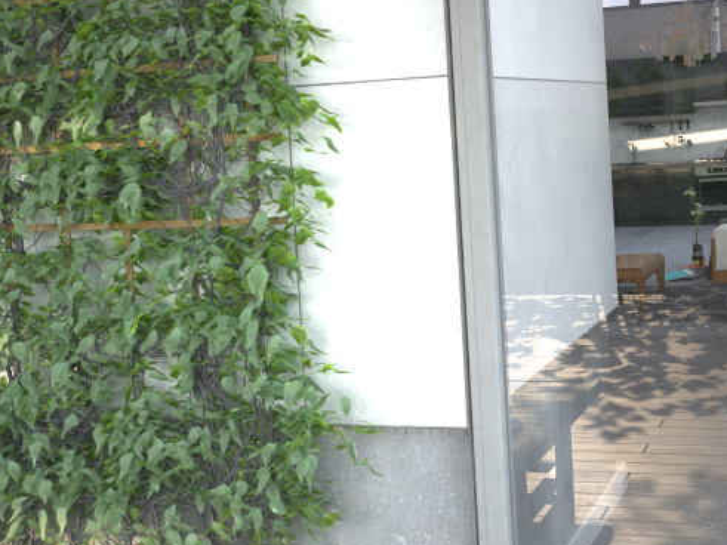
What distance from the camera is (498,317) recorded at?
3.47m

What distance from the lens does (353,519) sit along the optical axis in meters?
3.77

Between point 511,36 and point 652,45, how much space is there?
37 centimetres

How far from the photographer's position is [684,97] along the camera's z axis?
324 cm

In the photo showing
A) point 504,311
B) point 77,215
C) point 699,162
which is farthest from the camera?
point 77,215

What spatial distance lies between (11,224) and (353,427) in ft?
3.76

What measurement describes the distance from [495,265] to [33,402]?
1.39m

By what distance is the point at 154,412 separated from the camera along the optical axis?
372 centimetres

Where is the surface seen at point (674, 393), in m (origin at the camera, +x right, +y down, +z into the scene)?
(0.79, 0.30, 3.35)

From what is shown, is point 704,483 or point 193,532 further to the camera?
point 193,532

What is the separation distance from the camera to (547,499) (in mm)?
3507

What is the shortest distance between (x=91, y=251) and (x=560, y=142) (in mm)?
1355

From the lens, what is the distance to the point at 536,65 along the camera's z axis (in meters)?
3.37

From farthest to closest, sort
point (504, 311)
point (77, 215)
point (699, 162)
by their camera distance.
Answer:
point (77, 215) > point (504, 311) > point (699, 162)

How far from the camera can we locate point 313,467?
3.54m

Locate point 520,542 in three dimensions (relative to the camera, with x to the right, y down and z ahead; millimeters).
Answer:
(417, 714, 3548)

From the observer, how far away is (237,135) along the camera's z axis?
11.5 ft

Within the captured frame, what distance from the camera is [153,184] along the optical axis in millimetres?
3632

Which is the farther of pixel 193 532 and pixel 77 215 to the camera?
pixel 77 215

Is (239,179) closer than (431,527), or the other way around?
(239,179)

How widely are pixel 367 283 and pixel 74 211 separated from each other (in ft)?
2.89

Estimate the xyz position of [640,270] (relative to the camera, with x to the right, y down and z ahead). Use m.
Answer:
(0.70, -0.01, 3.34)

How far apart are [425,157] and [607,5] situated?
622 mm
